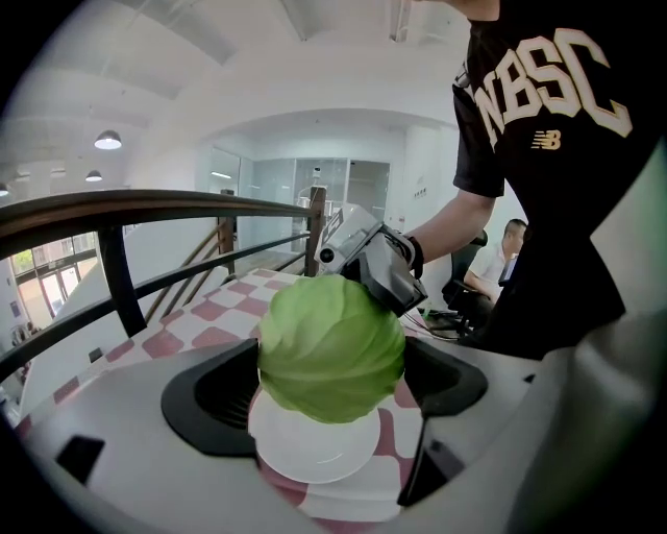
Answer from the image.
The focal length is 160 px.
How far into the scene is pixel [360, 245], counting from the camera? Looking through the camera, pixel [360, 245] is about 16.4 cm away.
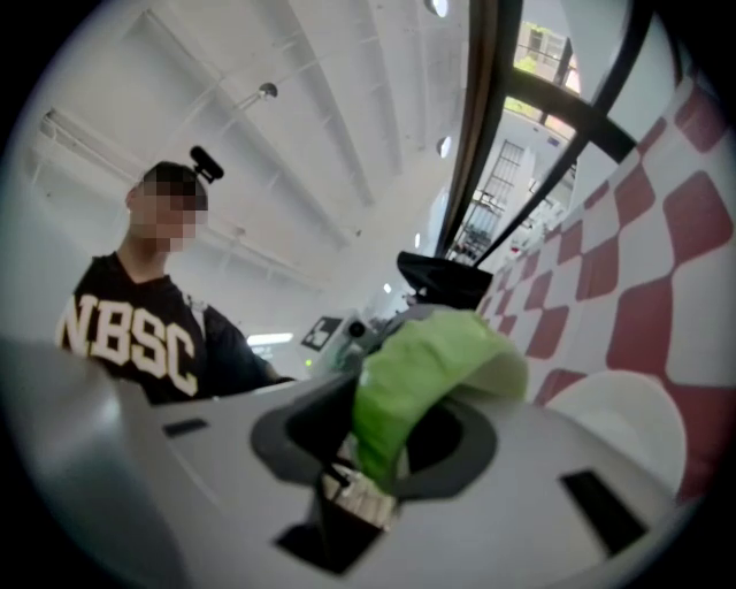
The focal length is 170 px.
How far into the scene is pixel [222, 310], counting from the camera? Looking through the camera, pixel [222, 310] is about 237.0 cm away.
